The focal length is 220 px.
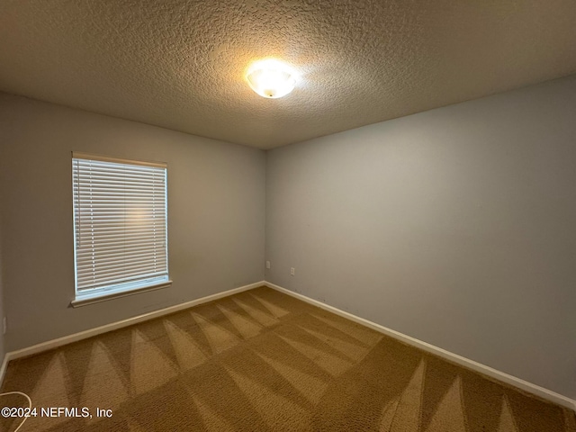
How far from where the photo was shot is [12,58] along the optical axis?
1.47 meters

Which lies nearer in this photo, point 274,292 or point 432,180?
point 432,180

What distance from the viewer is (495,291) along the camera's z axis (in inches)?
74.2

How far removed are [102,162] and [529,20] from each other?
3.48 m

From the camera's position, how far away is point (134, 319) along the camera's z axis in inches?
104

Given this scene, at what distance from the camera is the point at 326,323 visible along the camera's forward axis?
271cm

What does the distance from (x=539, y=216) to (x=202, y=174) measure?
137 inches

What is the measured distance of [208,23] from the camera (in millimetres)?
1201

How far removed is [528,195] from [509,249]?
1.46 ft

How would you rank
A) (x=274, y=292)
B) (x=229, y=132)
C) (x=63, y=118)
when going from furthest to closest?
1. (x=274, y=292)
2. (x=229, y=132)
3. (x=63, y=118)

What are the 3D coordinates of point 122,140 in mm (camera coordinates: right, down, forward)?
(-1839, -837, 2494)

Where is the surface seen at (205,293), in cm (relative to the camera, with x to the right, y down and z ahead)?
(-120, 114, 327)

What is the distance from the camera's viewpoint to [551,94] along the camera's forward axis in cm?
165

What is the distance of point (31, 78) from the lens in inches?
66.9

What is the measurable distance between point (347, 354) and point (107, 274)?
268cm

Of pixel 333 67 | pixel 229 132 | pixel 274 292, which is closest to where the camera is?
pixel 333 67

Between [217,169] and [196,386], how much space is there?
257 cm

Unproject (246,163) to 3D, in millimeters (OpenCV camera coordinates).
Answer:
(-682, -857, 3648)

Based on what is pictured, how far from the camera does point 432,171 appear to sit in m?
2.19

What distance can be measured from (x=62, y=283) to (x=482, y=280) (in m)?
3.93

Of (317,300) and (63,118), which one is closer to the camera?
(63,118)

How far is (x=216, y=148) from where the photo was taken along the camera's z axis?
129 inches

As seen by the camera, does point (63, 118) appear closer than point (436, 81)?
No
